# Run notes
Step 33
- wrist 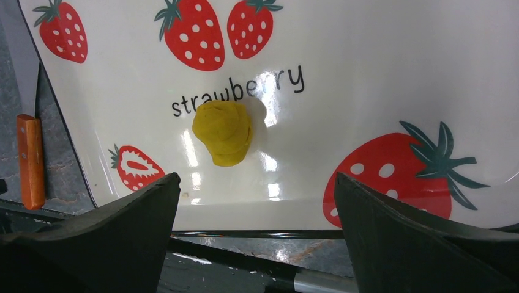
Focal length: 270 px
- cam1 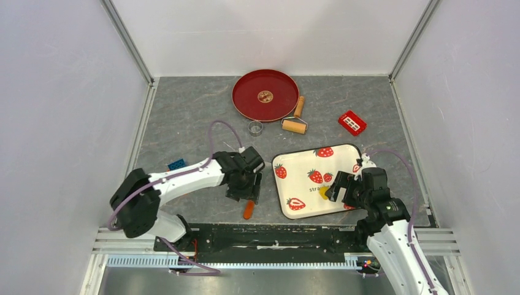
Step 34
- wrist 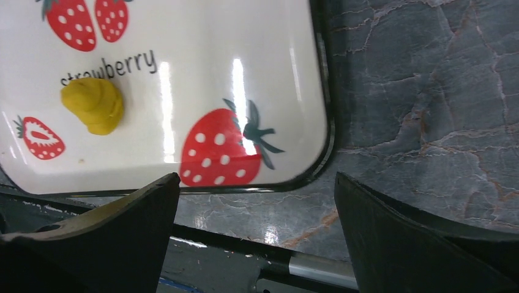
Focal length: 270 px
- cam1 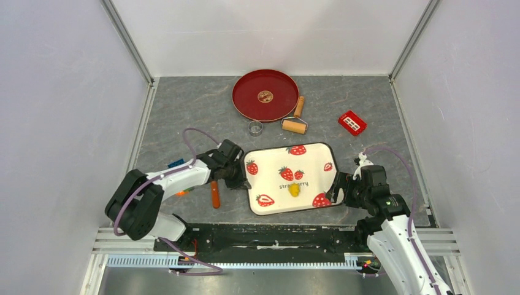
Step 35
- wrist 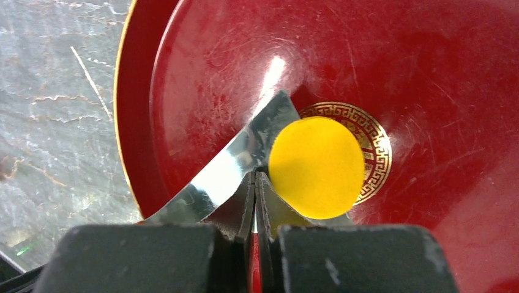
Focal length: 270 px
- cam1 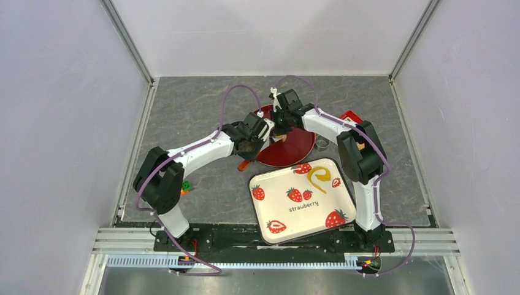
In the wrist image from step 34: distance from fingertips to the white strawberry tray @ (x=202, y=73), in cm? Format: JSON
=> {"estimate_cm": 8.7}
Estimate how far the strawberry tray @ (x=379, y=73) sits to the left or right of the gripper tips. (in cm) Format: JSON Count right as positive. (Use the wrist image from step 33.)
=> {"right_cm": 6.9}
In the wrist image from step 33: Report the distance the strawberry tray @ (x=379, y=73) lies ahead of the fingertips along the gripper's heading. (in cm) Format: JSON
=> {"estimate_cm": 4.4}
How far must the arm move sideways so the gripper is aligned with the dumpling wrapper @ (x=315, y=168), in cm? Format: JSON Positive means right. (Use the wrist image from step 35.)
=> {"right_cm": 2.9}
